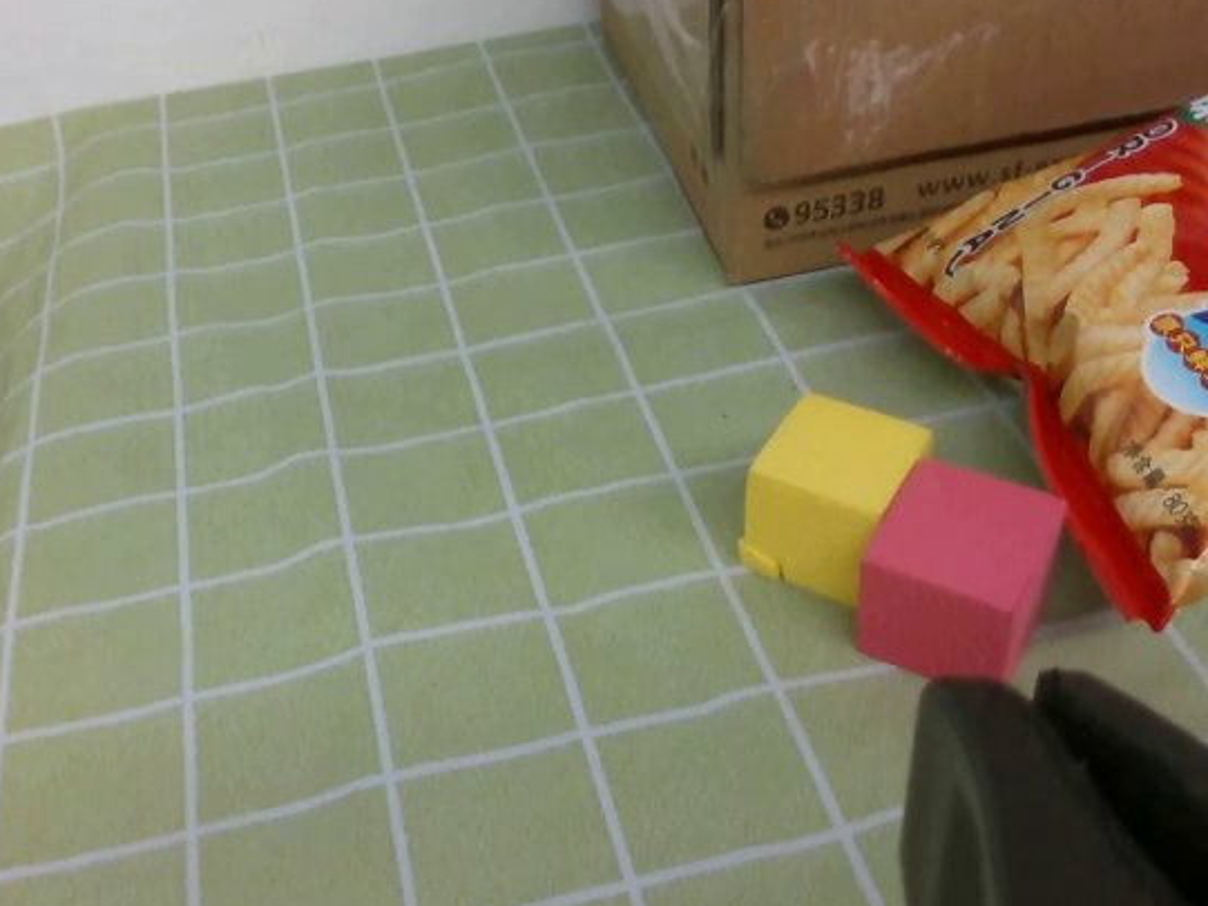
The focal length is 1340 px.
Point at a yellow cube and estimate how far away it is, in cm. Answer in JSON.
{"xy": [836, 496], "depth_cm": 33.3}
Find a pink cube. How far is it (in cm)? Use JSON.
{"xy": [961, 570], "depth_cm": 31.1}
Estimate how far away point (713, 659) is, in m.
0.343
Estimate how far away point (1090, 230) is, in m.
0.361
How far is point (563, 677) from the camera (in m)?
0.344
